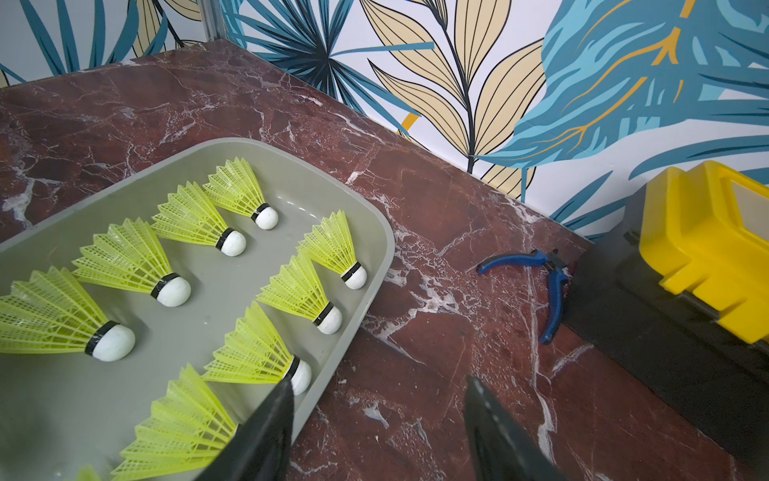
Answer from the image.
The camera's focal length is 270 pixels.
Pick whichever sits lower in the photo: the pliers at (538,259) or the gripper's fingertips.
The gripper's fingertips
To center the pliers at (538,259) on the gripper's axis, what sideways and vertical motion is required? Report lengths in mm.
Right: 222 mm, then down: 107 mm
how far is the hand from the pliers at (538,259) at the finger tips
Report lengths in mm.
Roughly 361 mm
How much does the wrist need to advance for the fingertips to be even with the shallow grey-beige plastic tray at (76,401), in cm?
Roughly 6.9 cm
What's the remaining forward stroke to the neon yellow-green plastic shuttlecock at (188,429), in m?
Roughly 0.042 m
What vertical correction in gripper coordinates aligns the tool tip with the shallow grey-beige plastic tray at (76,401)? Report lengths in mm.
Down: 111 mm
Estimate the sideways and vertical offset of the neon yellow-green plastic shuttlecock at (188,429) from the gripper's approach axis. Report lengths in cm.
Left: 12.6 cm, then down: 9.7 cm
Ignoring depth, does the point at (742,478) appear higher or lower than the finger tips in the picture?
Lower
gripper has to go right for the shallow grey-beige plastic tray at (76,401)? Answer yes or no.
No
